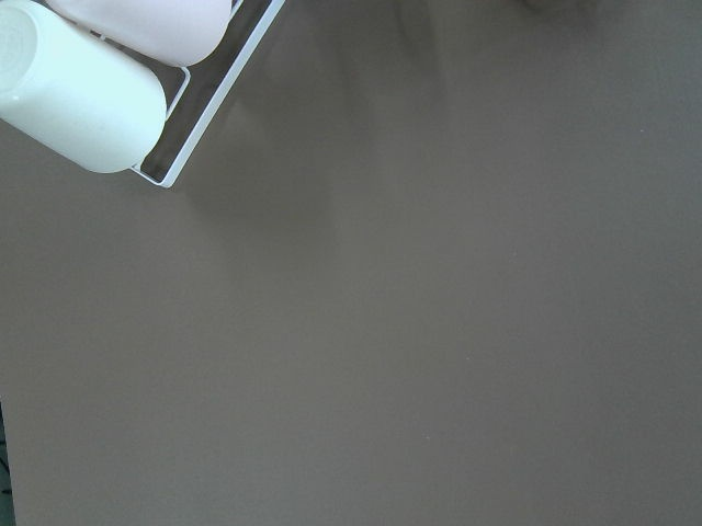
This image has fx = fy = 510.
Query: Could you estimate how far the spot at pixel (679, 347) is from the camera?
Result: about 353 mm
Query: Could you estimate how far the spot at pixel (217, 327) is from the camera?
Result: about 395 mm
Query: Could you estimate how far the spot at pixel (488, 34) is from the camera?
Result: about 373 mm
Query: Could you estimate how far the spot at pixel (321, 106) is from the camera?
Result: about 388 mm
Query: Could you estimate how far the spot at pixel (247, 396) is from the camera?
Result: about 391 mm
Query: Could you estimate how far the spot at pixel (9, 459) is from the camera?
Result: about 415 mm
